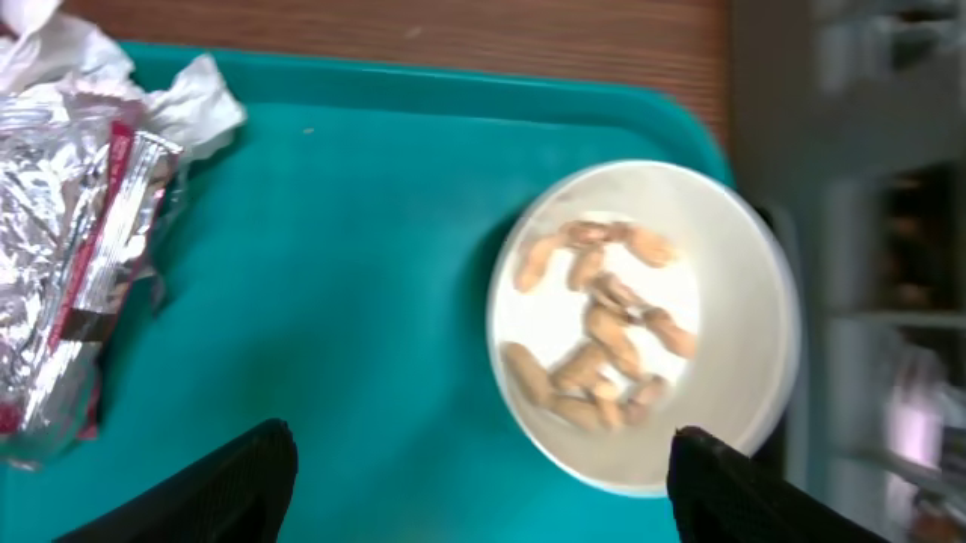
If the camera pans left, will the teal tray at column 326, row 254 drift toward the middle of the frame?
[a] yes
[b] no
a
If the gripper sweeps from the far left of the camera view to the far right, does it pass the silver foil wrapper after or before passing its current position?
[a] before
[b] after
a
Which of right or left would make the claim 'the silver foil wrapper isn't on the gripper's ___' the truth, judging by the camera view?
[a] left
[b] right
b
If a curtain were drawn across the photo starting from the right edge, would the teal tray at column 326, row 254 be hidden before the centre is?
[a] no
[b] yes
a
